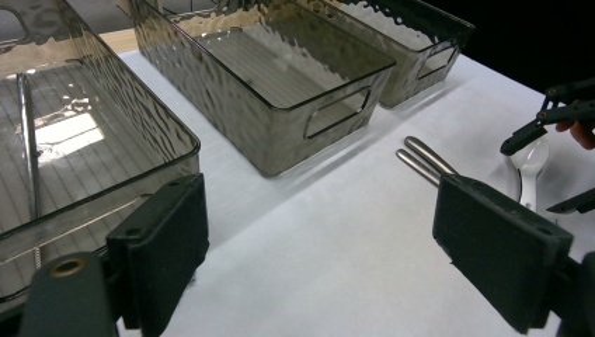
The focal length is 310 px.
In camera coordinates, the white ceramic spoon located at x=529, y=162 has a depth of 34 cm.
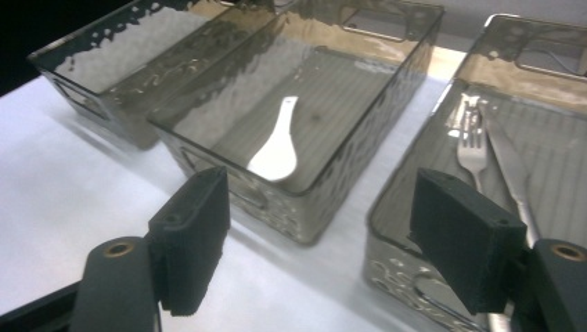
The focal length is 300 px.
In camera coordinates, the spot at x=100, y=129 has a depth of 36 cm.
